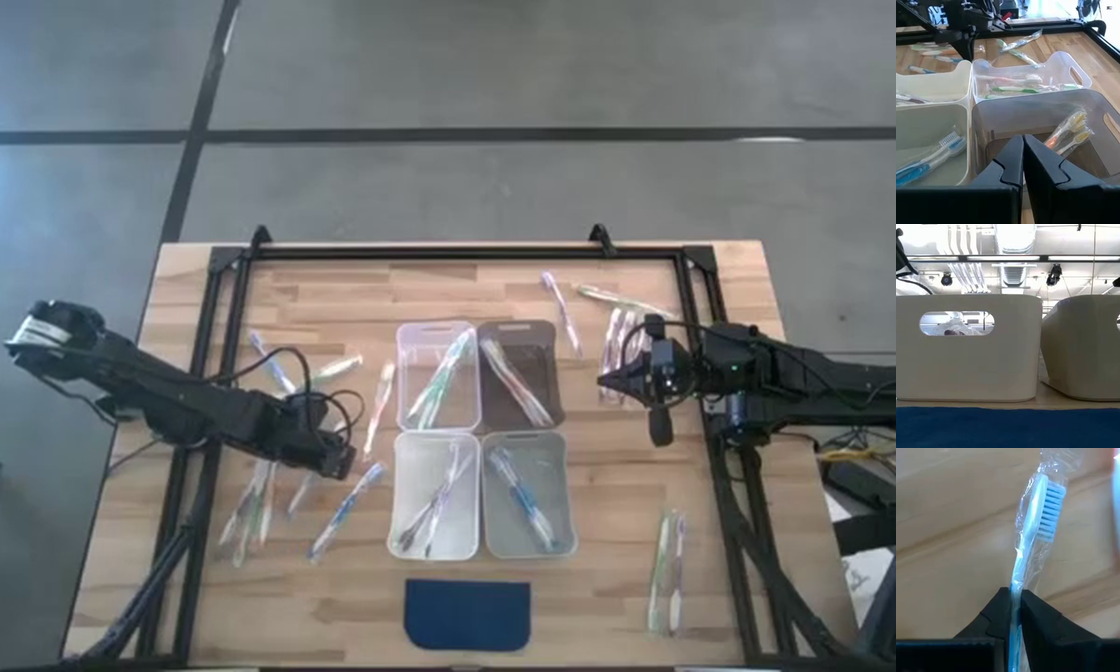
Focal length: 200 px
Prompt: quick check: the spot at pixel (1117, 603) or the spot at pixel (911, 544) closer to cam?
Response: The spot at pixel (911, 544) is in front.

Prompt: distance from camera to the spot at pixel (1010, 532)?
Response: Close to 105 mm.

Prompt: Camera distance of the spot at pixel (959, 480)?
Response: The depth is 97 mm.

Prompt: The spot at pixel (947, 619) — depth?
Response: 104 mm or so.

